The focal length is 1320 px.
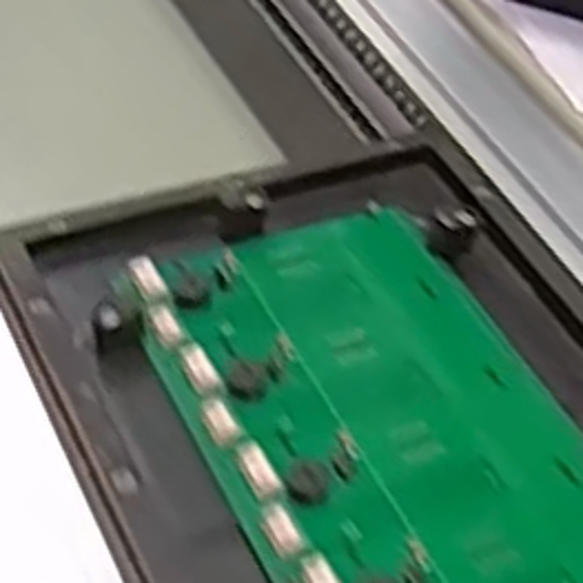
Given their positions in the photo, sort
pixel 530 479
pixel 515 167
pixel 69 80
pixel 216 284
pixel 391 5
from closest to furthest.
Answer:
1. pixel 530 479
2. pixel 216 284
3. pixel 515 167
4. pixel 391 5
5. pixel 69 80

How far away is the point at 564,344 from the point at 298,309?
0.097 metres

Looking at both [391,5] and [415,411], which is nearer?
[415,411]

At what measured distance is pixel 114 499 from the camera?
39.8cm

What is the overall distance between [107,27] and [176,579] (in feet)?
1.971

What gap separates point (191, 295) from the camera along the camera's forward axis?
465 mm

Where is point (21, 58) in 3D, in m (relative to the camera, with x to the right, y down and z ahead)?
(-0.174, -0.149, 0.856)

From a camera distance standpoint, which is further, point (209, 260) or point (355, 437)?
point (209, 260)

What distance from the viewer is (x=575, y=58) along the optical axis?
57.9 centimetres

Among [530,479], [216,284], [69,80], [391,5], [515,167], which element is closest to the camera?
[530,479]

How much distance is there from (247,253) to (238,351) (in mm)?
51

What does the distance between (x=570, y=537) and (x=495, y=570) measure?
0.098ft

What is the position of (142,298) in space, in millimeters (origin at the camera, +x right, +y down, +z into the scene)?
(-51, 2, 458)

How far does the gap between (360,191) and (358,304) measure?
0.064 metres

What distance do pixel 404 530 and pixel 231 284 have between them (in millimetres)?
120

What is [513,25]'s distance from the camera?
1.955 ft

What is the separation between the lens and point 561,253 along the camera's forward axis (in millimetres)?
502

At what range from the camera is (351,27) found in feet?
2.036

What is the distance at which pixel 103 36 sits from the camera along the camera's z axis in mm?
903

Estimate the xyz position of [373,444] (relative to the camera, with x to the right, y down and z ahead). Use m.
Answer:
(0.027, 0.050, 0.429)

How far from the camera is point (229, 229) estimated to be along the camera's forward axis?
0.497 metres

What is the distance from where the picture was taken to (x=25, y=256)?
0.466 m

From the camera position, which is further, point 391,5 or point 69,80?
point 69,80
